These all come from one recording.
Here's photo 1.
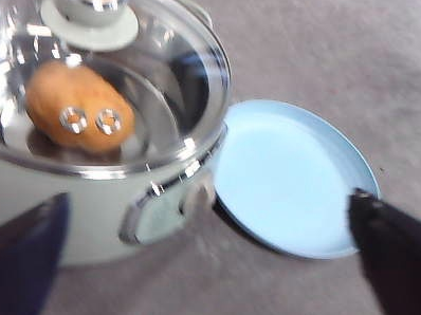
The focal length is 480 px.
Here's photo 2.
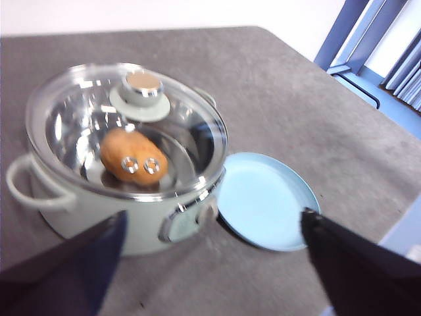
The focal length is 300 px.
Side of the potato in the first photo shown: left.
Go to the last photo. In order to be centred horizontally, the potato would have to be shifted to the right.
